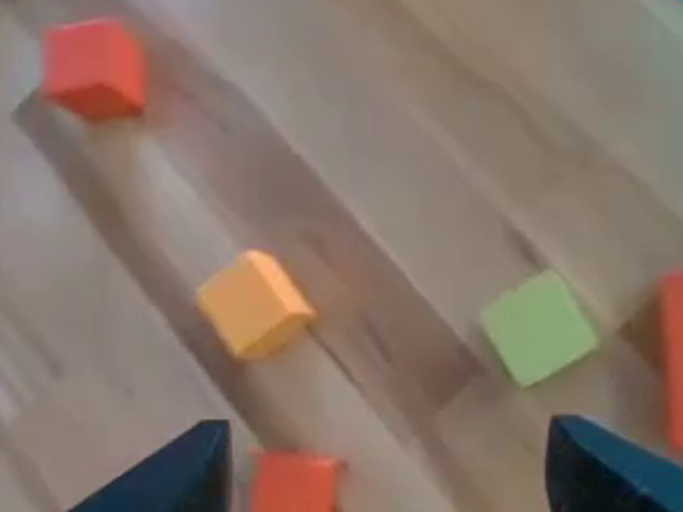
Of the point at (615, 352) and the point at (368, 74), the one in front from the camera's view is the point at (615, 352).
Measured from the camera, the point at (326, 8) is 332 millimetres away.
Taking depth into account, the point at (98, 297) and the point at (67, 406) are 49 millimetres apart.
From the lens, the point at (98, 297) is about 334 millimetres away.
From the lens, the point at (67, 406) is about 329 millimetres away.
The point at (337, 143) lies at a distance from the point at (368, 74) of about 31 millimetres.
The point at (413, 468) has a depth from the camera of 289 millimetres.
